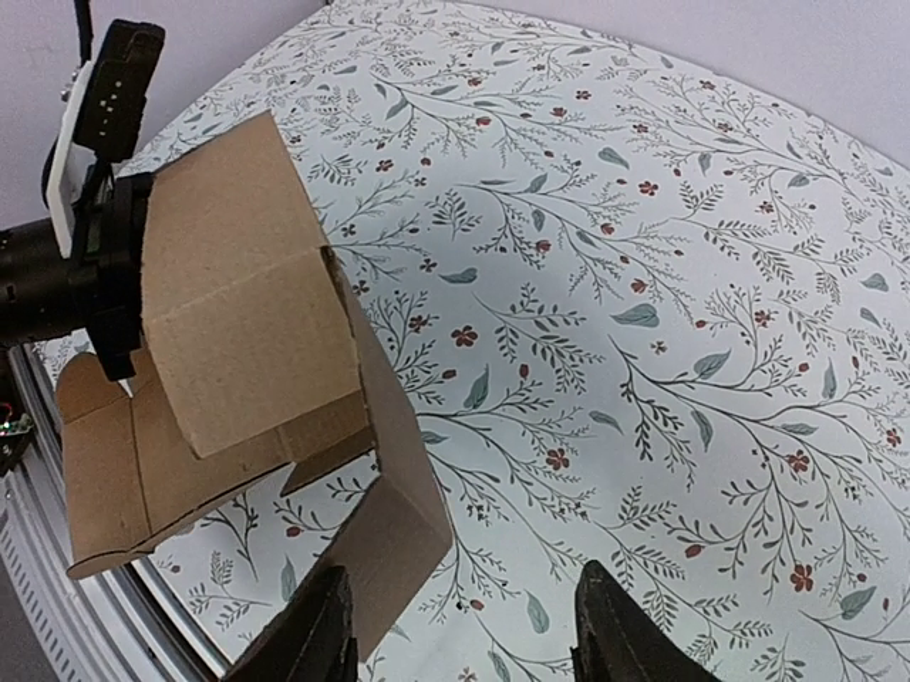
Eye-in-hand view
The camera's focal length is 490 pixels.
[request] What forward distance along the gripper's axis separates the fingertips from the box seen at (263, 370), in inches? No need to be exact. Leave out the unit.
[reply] 2
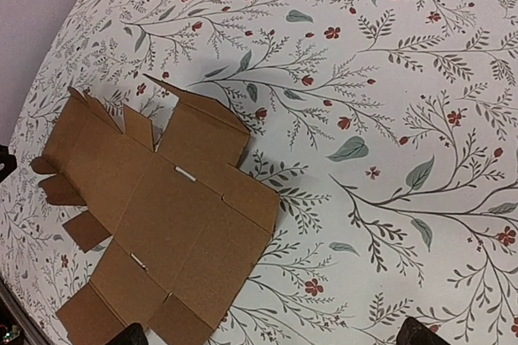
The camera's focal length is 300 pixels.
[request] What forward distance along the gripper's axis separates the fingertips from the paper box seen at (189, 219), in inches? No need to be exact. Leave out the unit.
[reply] 7
